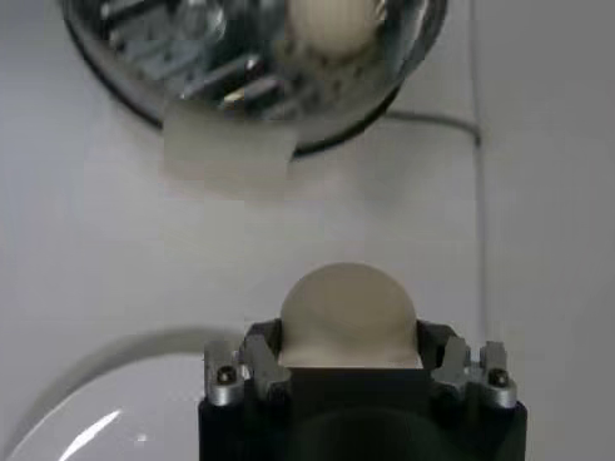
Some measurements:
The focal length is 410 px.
[request] what depth is the spot at pixel (328, 176) at
Give it in centimeters. Digits only.
[reply] 51.9
[request] what depth is the spot at pixel (332, 248) at
Give it in centimeters. Digits only.
[reply] 49.9
[request] what depth is the spot at pixel (15, 207) at
Give it in centimeters. Digits only.
[reply] 43.9
[request] what depth is the spot at pixel (585, 249) at
Give it in centimeters. Digits only.
[reply] 38.8
[request] what depth is the spot at pixel (380, 241) at
Give it in centimeters. Digits only.
[reply] 51.3
[request] what depth is the spot at pixel (412, 293) at
Give it in centimeters. Digits only.
[reply] 50.6
[request] Estimate the distance from the camera to the spot at pixel (90, 431). Give it in centimeters. Digits only.
[reply] 39.4
[request] Measure the spot at pixel (328, 176) to the spot at pixel (585, 249), straight line. Give it in centimeters. Digits only.
[reply] 29.3
